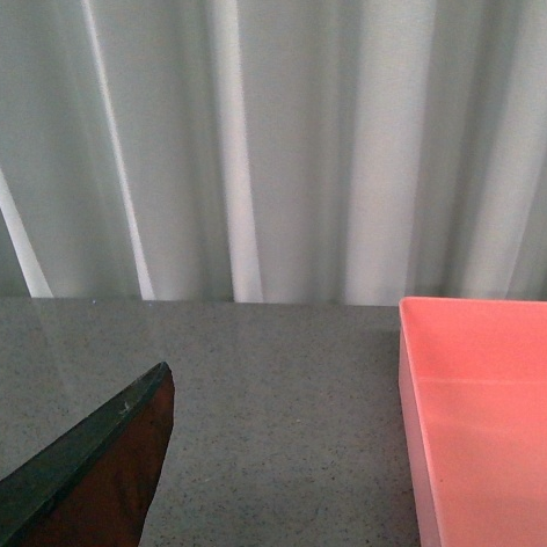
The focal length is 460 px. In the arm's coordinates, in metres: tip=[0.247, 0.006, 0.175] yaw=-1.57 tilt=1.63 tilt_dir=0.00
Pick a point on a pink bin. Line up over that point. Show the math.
Pink bin: at (497, 482)
Going straight down, the gripper lands: below the image
Error right in the image: about 0.147 m
Error up in the image: about 0.204 m
Image right, in the arm's axes = (cos(yaw), sin(yaw)) = (cos(-1.57), sin(-1.57)) = (0.001, -1.000)
Image up, in the arm's axes = (-sin(yaw), cos(yaw)) = (1.000, 0.001)
Move = error right * image right + error up * image up = 0.147 * (0.001, -1.000) + 0.204 * (1.000, 0.001) = (0.204, -0.147) m
New position = tip + move = (0.247, 0.006) + (0.204, -0.147) = (0.451, -0.141) m
Length of the move = sqrt(0.204^2 + (-0.147)^2) = 0.251 m
Lined up to begin with (within 0.02 m)? 0.251 >= 0.02, so no
